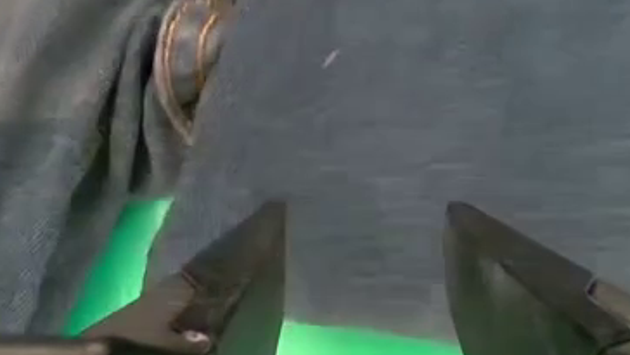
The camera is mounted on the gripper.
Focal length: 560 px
Say the depth of the point at (443,191). Give it in cm. 14.6 centimeters
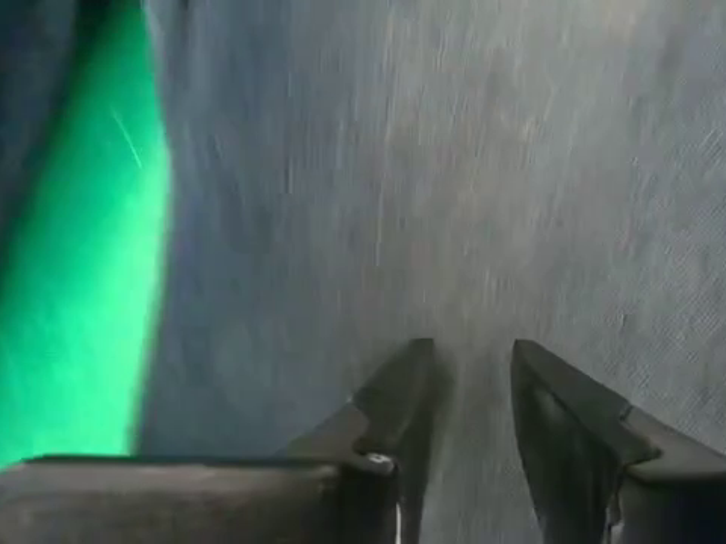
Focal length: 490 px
Say the depth of the point at (640,263). Give it in cm. 10.9 centimeters
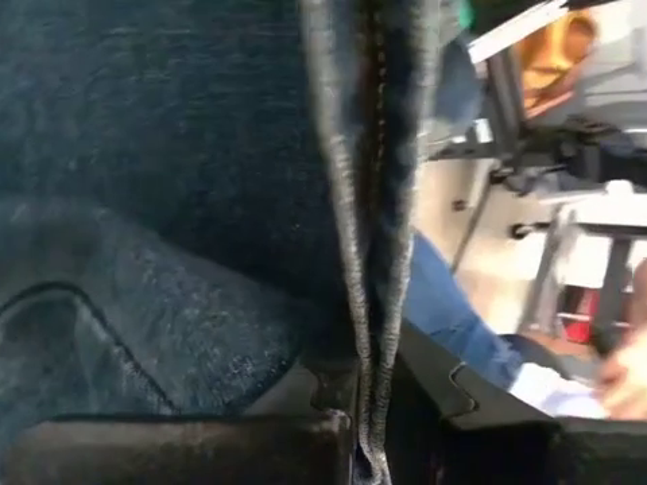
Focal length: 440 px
Say the depth of the point at (438,236). Give it in cm. 215.3 centimeters
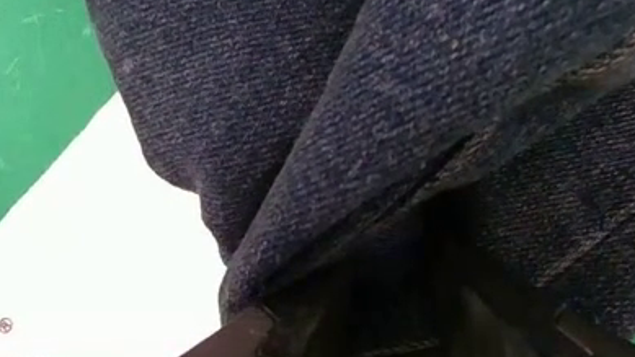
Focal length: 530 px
Say the depth of the point at (15,185). Give it in cm. 15.0 centimeters
